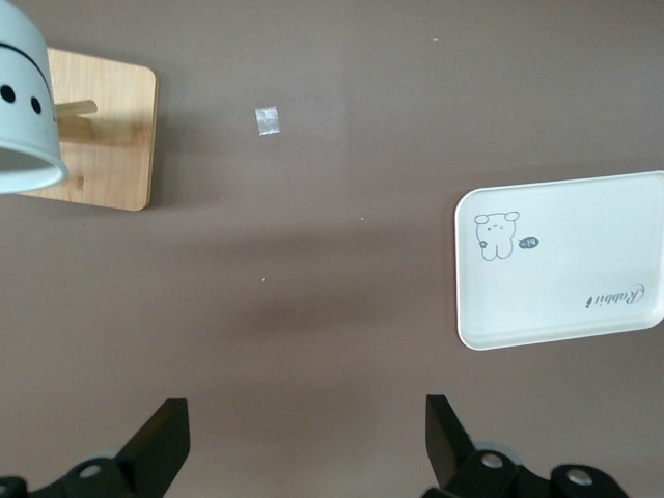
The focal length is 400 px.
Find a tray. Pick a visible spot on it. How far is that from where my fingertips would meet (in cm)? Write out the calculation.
Where the fingertips would meet: at (310, 405), depth ≈ 16.4 cm
Tray: at (558, 258), depth ≈ 53.3 cm
Ahead = object depth − fingertip depth = 53.3 − 16.4 = 36.9 cm
Right of the fingertips ≈ 30.9 cm
Down from the fingertips ≈ -5.5 cm
Distance = √(ahead² + right² + down²) = √(36.9² + 30.9² + (-5.5)²) = 48.4 cm
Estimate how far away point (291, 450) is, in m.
0.561
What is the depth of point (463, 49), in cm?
46.7
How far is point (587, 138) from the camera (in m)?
0.502
